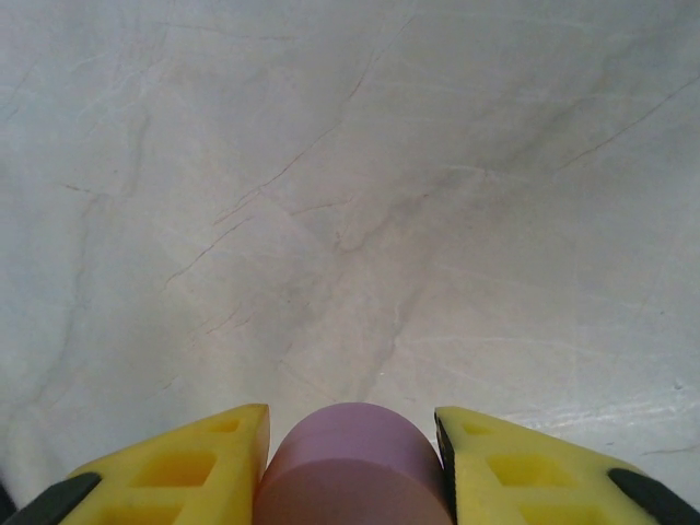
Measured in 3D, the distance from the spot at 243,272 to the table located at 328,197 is 5.5 cm.
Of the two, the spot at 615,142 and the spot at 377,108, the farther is the spot at 377,108.
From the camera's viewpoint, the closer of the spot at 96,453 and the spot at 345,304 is the spot at 345,304.
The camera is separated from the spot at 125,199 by 20.9 cm.
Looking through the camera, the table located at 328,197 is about 16.2 cm away.
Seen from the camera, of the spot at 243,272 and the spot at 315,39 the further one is the spot at 243,272.
